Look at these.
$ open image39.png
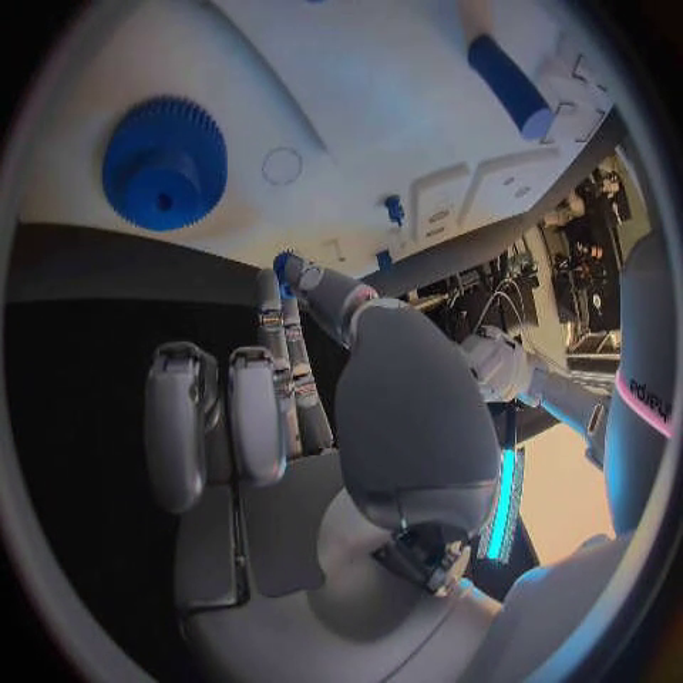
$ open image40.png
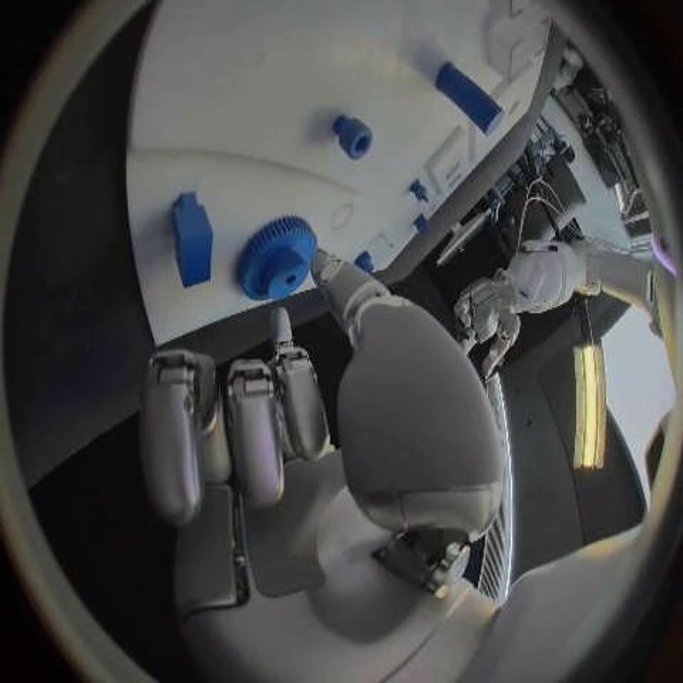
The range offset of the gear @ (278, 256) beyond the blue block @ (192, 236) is 6.0cm.
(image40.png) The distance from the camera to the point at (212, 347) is 17.9cm.
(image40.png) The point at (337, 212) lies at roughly 13.9cm from the camera.
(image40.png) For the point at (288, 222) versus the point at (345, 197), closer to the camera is the point at (288, 222).
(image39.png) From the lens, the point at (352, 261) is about 25.4cm away.
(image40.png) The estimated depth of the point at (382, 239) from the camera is 24.6cm.
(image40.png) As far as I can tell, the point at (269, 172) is 7.4cm from the camera.
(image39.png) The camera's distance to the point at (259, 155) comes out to 7.8cm.
